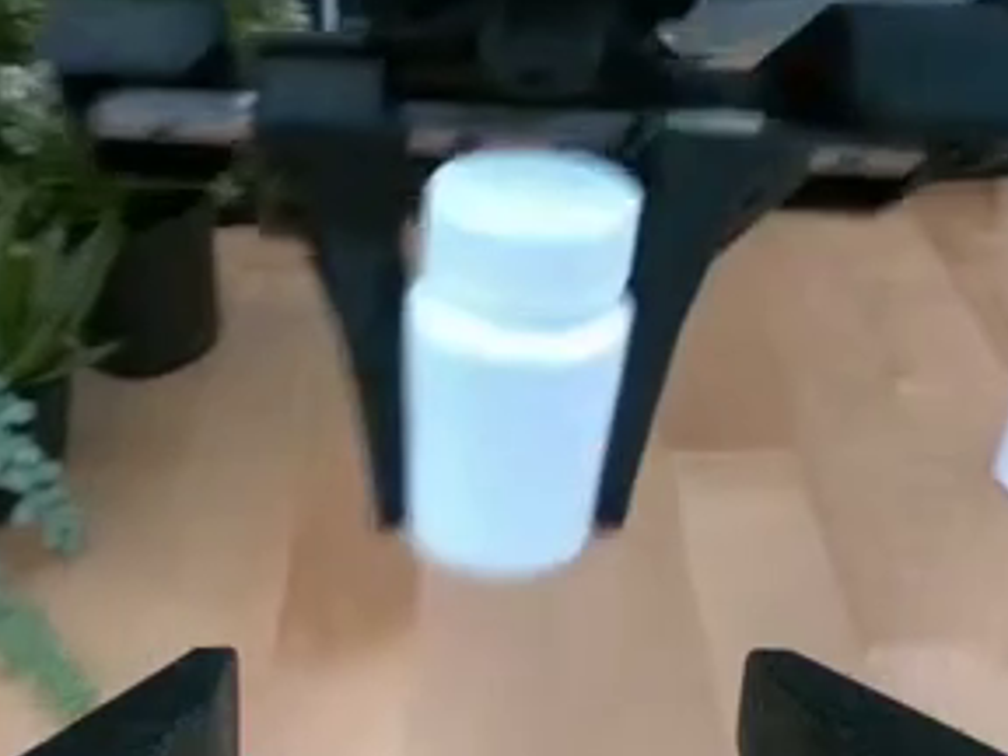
is the bottle at (519, 299) thinner than 5.5 cm across
Yes or no? Yes
How wide does the white cap at (526, 208) measure (cm)? ~3.6 cm
What's the length of the vector from the bottle at (519, 299) to the white cap at (526, 208) (cm)? ~1.6 cm
What distance separates the bottle at (519, 299) from the camera (cm)? ~18.9 cm
